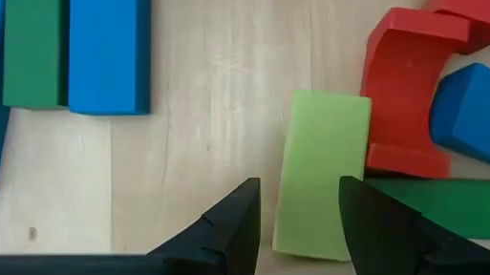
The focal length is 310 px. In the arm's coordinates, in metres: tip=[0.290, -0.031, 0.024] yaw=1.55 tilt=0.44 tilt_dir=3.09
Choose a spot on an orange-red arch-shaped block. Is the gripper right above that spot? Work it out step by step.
Orange-red arch-shaped block: pixel (417, 37)
Spot straight below the gripper: (298, 195)
Offset right in the picture ≈ 0.046 m
Offset up in the picture ≈ 0.060 m
Picture right, in the arm's axes = (cos(yaw), sin(yaw)) = (cos(1.55), sin(1.55)) = (0.021, 1.000)
Picture up, in the arm's axes = (-sin(yaw), cos(yaw)) = (-1.000, 0.021)
Move = offset right · picture right + offset up · picture up = 0.046 · (0.021, 1.000) + 0.060 · (-1.000, 0.021) = (-0.059, 0.047) m
Target = tip + move = (0.290, -0.031) + (-0.059, 0.047) = (0.231, 0.016) m
Distance to move = √((-0.059)² + 0.047²) = 0.075 m
Lined up (within 0.02 m)? 0.075 ≥ 0.02, so no
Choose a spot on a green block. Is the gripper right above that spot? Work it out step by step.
Green block: pixel (327, 140)
Spot straight below the gripper: (298, 195)
Offset right in the picture ≈ 0.011 m
Offset up in the picture ≈ 0.020 m
Picture right, in the arm's axes = (cos(yaw), sin(yaw)) = (cos(1.55), sin(1.55)) = (0.021, 1.000)
Picture up, in the arm's axes = (-sin(yaw), cos(yaw)) = (-1.000, 0.021)
Move = offset right · picture right + offset up · picture up = 0.011 · (0.021, 1.000) + 0.020 · (-1.000, 0.021) = (-0.020, 0.011) m
Target = tip + move = (0.290, -0.031) + (-0.020, 0.011) = (0.270, -0.020) m
Distance to move = √((-0.020)² + 0.011²) = 0.023 m
Lined up (within 0.02 m)? 0.023 ≥ 0.02, so no
